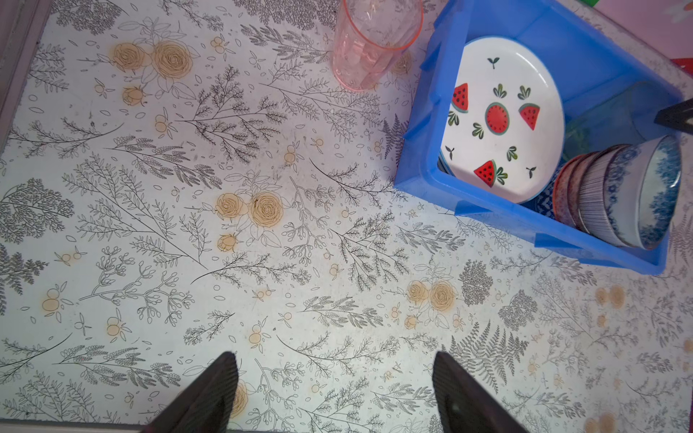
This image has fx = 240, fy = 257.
I'm aiming for the pink tumbler: left or right from here? My answer: right.
I'm aiming for the watermelon plate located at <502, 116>: left or right from here? My answer: right.
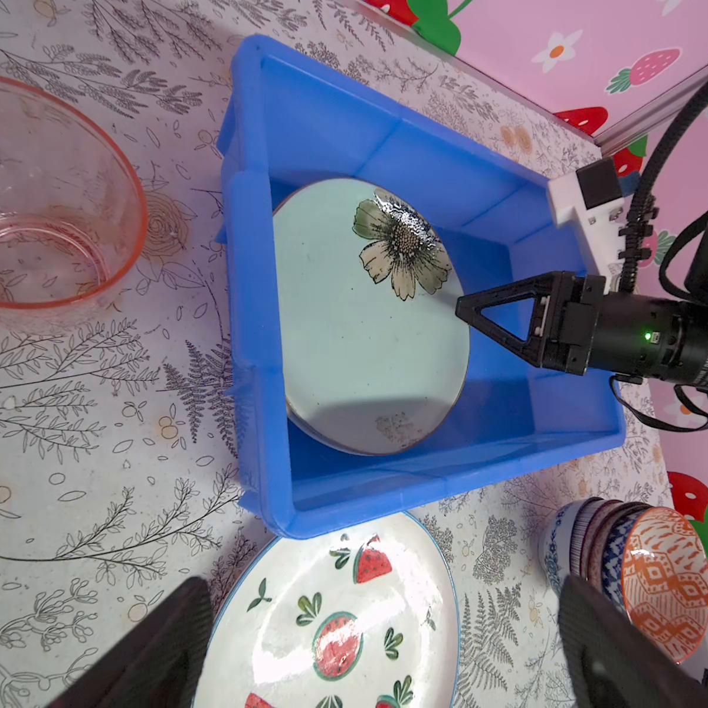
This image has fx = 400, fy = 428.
I'm aiming for the melon plate located at <328, 632>: left or right from here? My answer: left.
I'm aiming for the bin located at <255, 307>: left or right from here? My answer: left.
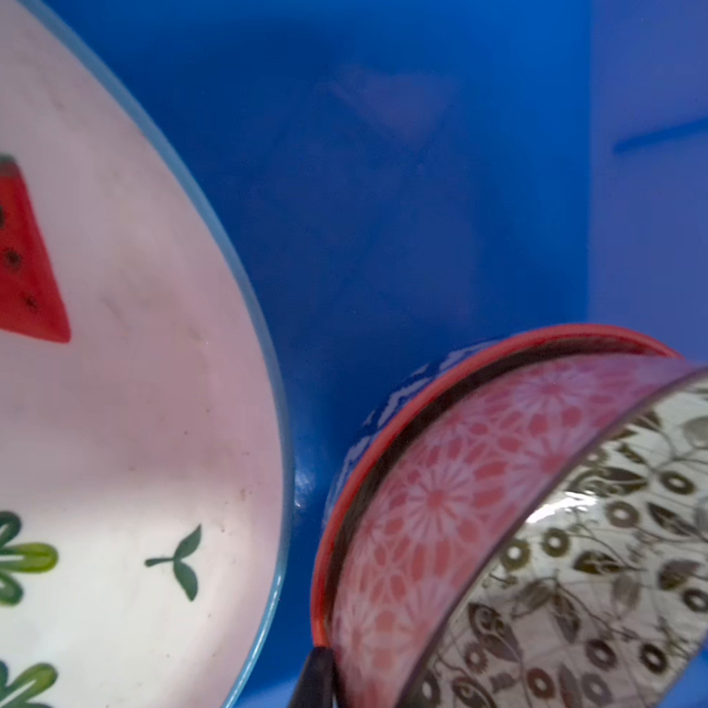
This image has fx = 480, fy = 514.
I'm aiming for the bowl located at <582, 578>: left or right from here? My answer: right.
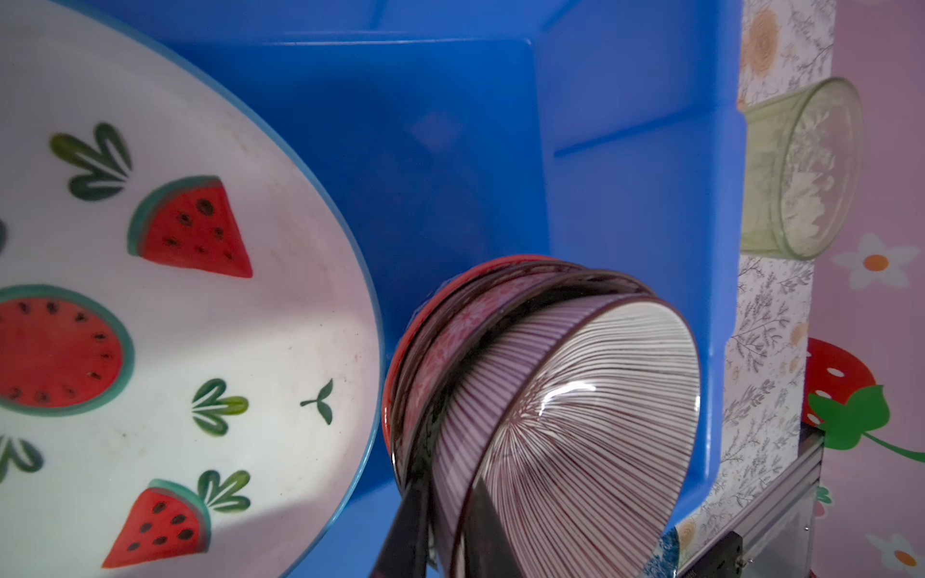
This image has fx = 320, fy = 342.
I'm aiming for the watermelon plate located at <175, 325>: left or right from here? My answer: left.
